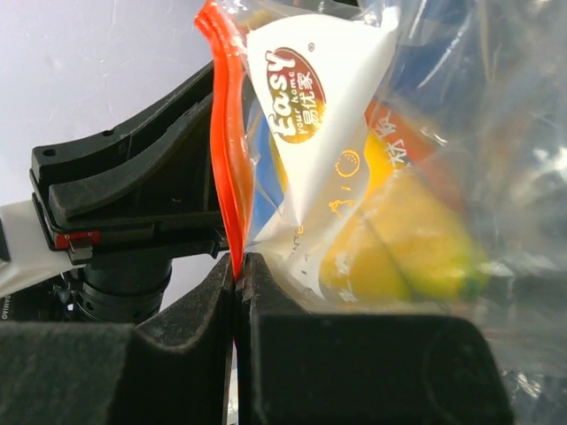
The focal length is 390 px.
[request] I need to know which of pixel [94, 296] and pixel [190, 302] is farther from the camera.
[reply] pixel [94, 296]
[request] For this photo, is pixel [158, 183] or pixel [144, 57] closer to the camera?
[reply] pixel [158, 183]
[request] Range to pixel [101, 166]? Report lengths in centimeters.
[reply] 19.7
[request] What is the Euclidean distance between pixel [4, 122] and pixel [78, 35]? Report lengths in centimeters.
[reply] 17.0
[request] Compute the depth of pixel [4, 122] in camera coordinates. Report lengths in centimeters.
[reply] 54.7
[request] How far away from the viewer does pixel [78, 35] sit? Report lengths in centimeters.
[reply] 55.0
